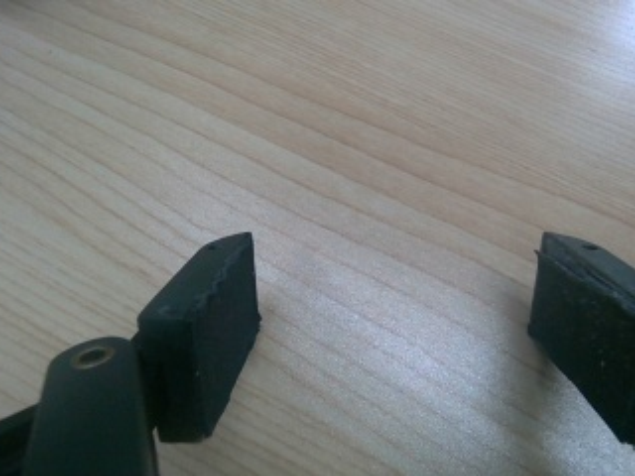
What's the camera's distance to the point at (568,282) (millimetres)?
74 mm
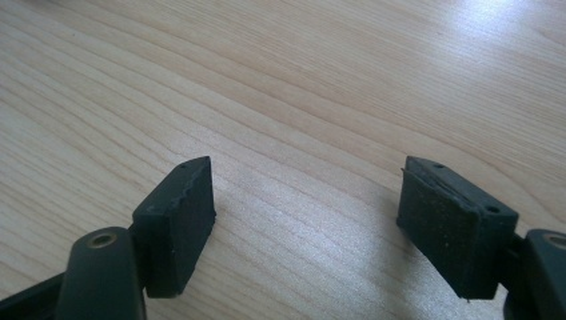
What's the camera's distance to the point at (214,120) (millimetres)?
129 mm
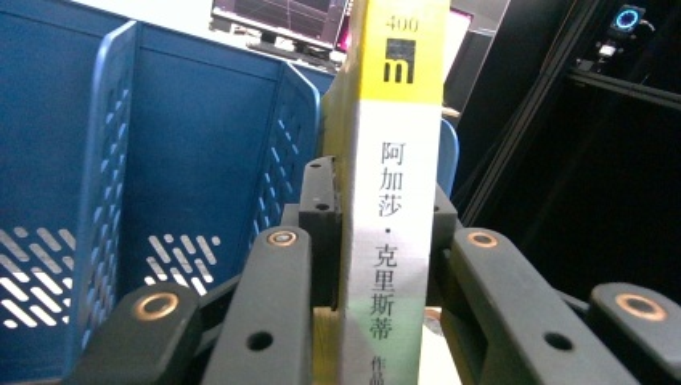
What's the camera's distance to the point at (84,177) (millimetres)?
118 mm
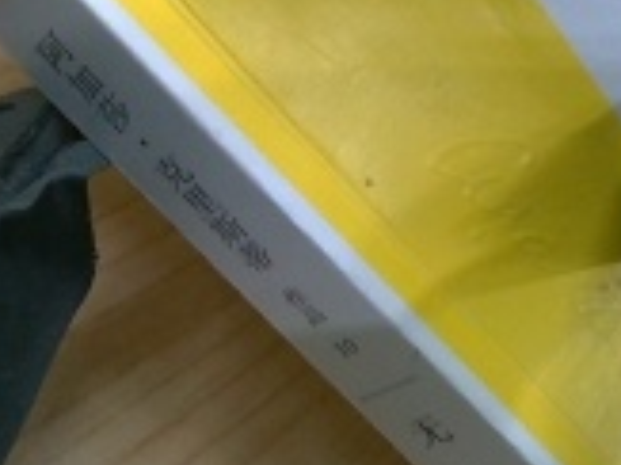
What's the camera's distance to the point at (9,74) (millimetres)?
137 mm
